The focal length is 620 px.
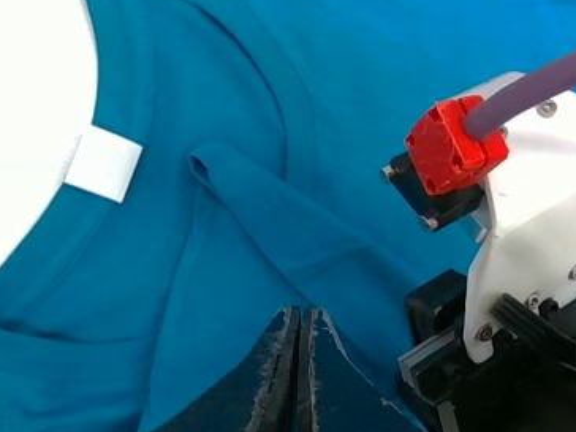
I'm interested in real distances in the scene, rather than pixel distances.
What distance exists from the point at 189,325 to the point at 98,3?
0.143 metres

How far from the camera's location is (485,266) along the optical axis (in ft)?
0.536

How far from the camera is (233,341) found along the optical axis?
0.923 feet

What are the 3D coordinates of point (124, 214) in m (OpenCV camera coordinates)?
(-0.070, -0.001, 0.270)

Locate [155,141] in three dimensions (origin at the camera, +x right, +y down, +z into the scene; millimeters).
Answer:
(-57, -33, 275)

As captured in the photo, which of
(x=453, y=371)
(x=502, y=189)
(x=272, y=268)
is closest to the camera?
(x=502, y=189)

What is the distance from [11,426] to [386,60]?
0.235 meters

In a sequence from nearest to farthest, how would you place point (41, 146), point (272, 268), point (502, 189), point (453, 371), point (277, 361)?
point (277, 361) → point (502, 189) → point (453, 371) → point (41, 146) → point (272, 268)

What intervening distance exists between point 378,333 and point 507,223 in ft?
0.518

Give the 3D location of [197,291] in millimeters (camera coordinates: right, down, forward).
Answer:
(-40, 34, 278)

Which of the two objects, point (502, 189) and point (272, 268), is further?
point (272, 268)

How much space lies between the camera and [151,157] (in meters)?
0.275

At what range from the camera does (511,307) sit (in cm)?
17.3

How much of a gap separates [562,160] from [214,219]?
0.165 metres

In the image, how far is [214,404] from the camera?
0.298 ft

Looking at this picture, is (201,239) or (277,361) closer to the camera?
(277,361)

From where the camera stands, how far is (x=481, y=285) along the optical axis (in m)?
0.167

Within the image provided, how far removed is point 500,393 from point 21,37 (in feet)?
0.753

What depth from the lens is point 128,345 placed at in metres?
0.270

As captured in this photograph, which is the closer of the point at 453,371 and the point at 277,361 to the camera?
the point at 277,361

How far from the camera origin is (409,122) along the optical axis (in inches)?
12.35

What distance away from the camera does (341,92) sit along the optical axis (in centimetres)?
30.3

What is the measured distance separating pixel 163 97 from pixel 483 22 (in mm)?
177
